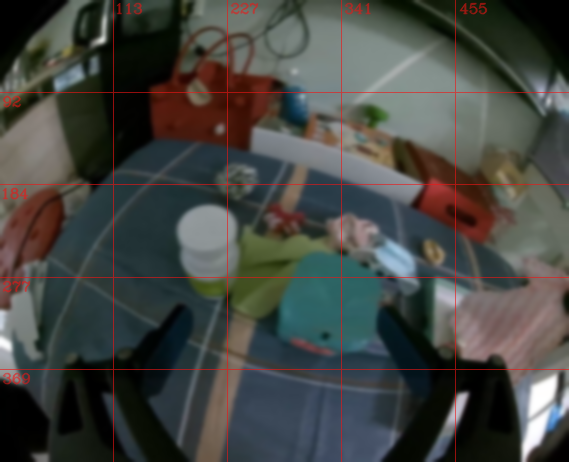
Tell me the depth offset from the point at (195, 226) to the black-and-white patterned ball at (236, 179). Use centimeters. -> 13.6
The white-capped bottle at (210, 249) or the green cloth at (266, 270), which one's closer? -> white-capped bottle
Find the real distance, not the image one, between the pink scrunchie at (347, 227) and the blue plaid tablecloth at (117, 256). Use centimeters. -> 31.9
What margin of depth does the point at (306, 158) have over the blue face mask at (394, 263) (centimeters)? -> 17.1
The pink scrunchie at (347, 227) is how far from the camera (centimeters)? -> 29.1
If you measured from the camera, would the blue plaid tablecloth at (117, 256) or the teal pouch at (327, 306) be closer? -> teal pouch
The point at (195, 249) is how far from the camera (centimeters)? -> 16.2
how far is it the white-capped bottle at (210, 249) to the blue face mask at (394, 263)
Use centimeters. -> 24.2
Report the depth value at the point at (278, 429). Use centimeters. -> 16.2
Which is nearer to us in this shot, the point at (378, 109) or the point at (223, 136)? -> point at (223, 136)
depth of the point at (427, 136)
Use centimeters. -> 57.7
